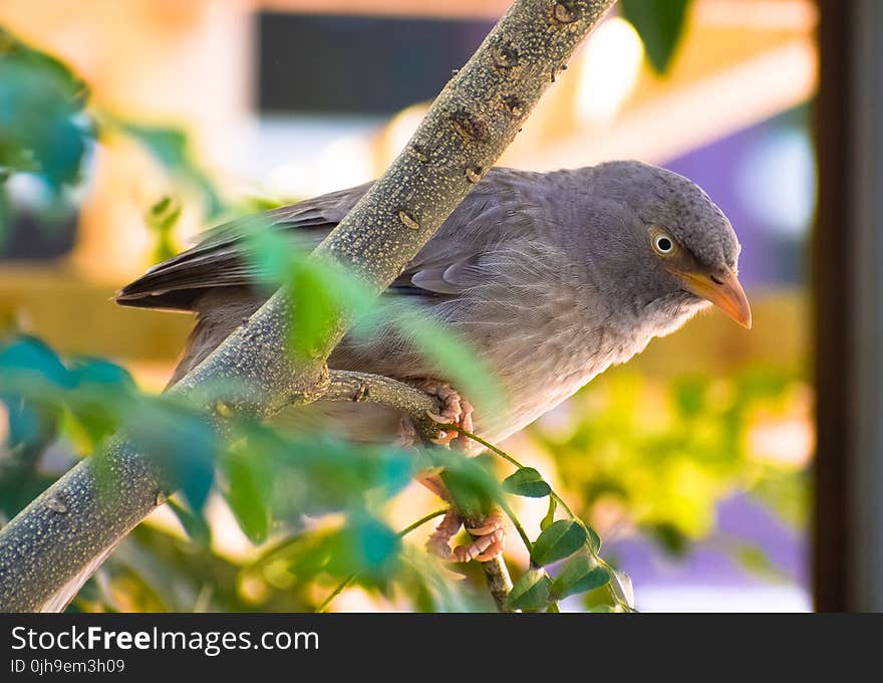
<question>Let me know the depth of the gray bird seen at (498, 286). Use cm. Format: JSON</question>
<answer>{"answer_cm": 52.5}</answer>
<question>How much distance separates the camera from the spot at pixel (481, 343)? Use cm. Format: JSON</question>
<answer>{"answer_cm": 51.8}</answer>
<question>Find the distance between the stem seen at (560, 502) and the camera. Use cm. Format: JSON</question>
<answer>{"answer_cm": 40.9}</answer>
<question>What's the range from the camera to the spot at pixel (551, 587)? Use cm. Format: JSON</question>
<answer>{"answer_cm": 40.0}</answer>
